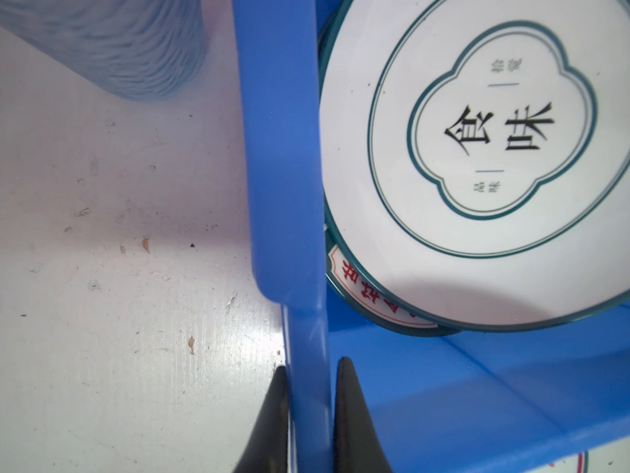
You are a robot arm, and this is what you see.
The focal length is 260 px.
Operator: From where this photo was taken, how far away is the spot at column 56, row 239 in centimetres? Roughly is fine.
Robot: 13 centimetres
Operator: Given the spot at column 328, row 36 and the spot at column 68, row 54, return the one farther from the camera.
Robot: The spot at column 328, row 36
Operator: If I drew a straight line from the spot at column 68, row 54 to the spot at column 545, row 72, how long would it be in centimetres? Roughly is fine.
Robot: 20 centimetres
Operator: whats closer to the camera the spot at column 340, row 437 or the spot at column 350, row 217
Robot: The spot at column 340, row 437
